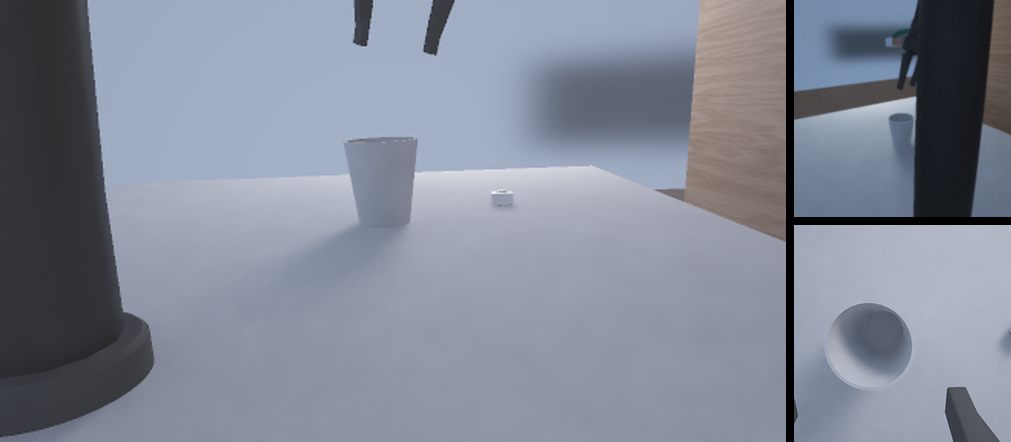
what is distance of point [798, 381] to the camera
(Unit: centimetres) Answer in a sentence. The distance from the camera to point [798, 381] comes out to 30.7 cm.
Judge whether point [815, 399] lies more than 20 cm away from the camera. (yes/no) Yes.
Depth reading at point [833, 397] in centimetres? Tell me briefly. The picture puts point [833, 397] at a depth of 30.8 cm.
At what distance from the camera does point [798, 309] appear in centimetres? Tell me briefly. The picture puts point [798, 309] at a depth of 29.3 cm.
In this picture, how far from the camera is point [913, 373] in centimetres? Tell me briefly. Looking through the camera, point [913, 373] is about 29.7 cm away.
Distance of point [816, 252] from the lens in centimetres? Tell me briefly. The camera sees point [816, 252] at a depth of 28.1 cm.
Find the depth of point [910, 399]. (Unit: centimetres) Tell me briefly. The camera is separated from point [910, 399] by 30.3 cm.
